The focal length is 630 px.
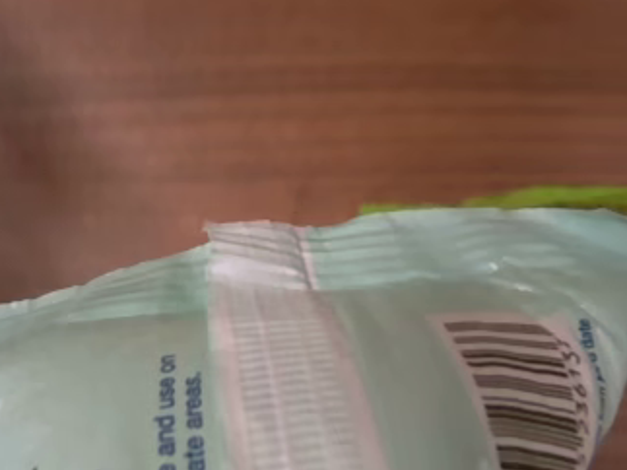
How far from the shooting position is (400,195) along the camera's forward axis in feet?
1.060

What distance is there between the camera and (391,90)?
13.01 inches

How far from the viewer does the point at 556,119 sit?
1.080 feet

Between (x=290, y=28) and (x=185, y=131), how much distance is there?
0.252 ft

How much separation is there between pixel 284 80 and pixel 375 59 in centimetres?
4.9

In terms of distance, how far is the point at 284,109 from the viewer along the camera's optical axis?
32.9 centimetres

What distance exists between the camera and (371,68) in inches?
13.07

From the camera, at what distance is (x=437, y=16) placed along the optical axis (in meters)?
0.336

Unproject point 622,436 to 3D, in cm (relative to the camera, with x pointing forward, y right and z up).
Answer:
(30.7, 15.6, -10.1)

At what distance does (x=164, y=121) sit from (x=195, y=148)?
21 millimetres

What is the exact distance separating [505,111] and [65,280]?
9.46 inches

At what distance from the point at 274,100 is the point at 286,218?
62mm

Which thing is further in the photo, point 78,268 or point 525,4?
point 525,4

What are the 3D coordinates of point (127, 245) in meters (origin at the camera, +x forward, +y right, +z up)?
(0.318, -0.093, -0.006)

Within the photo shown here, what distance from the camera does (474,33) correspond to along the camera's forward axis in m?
0.335

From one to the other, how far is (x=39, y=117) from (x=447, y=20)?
217 millimetres

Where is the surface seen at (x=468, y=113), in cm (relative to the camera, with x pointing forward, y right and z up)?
(32.9, 8.1, 6.3)

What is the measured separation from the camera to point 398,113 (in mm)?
329

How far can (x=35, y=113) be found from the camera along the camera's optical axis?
1.074 ft
